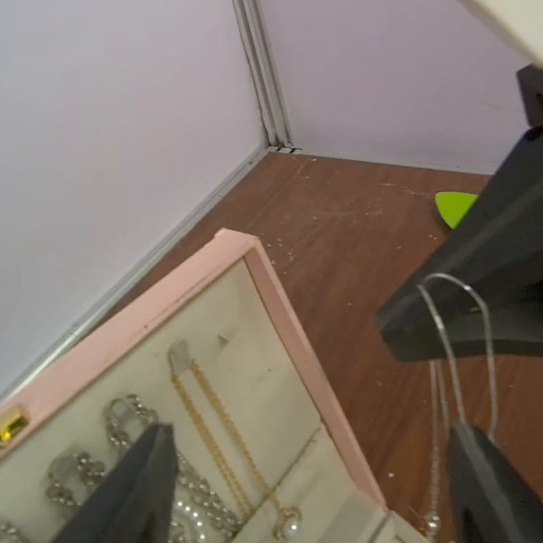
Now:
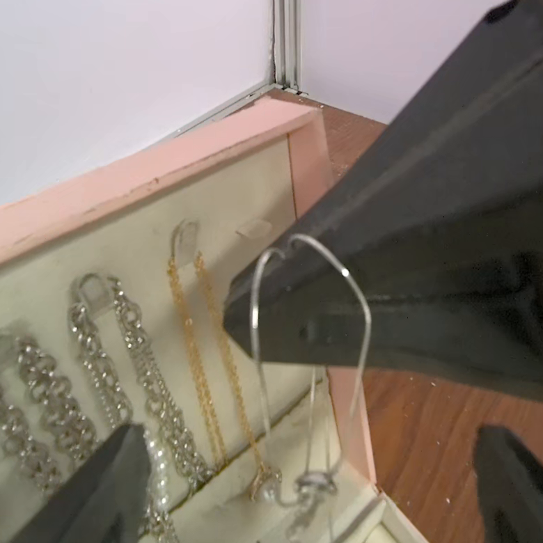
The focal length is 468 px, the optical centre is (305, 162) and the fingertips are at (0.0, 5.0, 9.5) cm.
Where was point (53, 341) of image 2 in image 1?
[99, 451]
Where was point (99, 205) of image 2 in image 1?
[115, 351]
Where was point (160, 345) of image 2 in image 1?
[183, 431]
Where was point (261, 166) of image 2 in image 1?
[228, 284]
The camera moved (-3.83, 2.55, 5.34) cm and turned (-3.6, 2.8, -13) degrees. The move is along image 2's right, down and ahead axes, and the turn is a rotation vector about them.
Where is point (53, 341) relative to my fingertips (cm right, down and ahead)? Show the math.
Same point in image 1: (99, 451)
Lens distortion: small, but non-square pixels can throw off triangulation
Depth ≈ 12.8 cm
Right of the camera ≈ -6.9 cm
Down from the camera ≈ 4.5 cm
Offset = (right, down, depth) - fingertips = (-6.9, 4.5, 12.8) - (0.0, 5.0, 9.5) = (-6.9, -0.5, 3.3) cm
Between the fingers? no
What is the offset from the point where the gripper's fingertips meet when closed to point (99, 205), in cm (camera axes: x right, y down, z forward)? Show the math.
Same point in image 1: (115, 351)
Lens distortion: small, but non-square pixels can throw off triangulation
Depth ≈ 11.8 cm
Right of the camera = (x - centre x) * depth / focal length = (99 - 305) * 11.8 / 468 = -5.2 cm
Down from the camera = (y - centre y) * depth / focal length = (205 - 162) * 11.8 / 468 = 1.1 cm
Offset = (right, down, depth) - fingertips = (-5.2, 1.1, 11.8) - (0.0, 5.0, 9.5) = (-5.2, -3.9, 2.3) cm
Between the fingers? no
